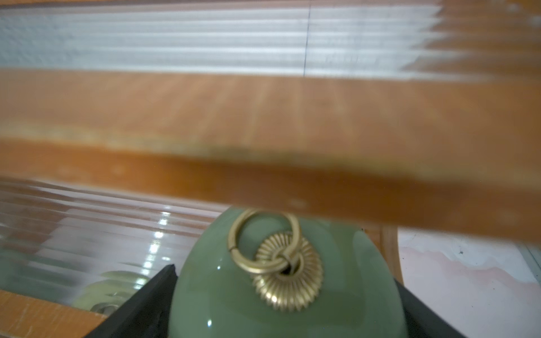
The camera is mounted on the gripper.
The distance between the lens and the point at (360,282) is 6.0 cm.
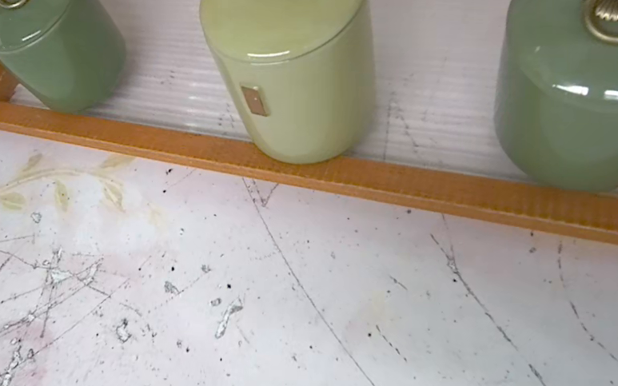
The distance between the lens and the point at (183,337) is 30.6 cm.
